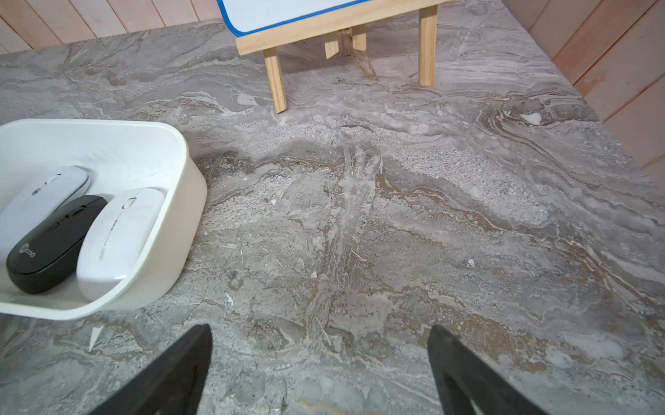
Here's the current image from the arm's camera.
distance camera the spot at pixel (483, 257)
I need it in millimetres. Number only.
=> 214
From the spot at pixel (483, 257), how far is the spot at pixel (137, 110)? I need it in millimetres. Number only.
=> 474
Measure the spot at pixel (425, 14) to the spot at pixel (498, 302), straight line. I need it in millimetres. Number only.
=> 260
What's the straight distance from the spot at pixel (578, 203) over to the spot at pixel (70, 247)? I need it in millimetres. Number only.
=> 498
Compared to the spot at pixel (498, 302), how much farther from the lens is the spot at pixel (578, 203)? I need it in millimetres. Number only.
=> 31
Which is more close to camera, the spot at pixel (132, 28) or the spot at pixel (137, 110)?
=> spot at pixel (137, 110)
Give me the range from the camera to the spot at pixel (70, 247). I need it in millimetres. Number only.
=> 225
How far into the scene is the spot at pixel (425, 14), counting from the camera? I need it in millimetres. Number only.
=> 229
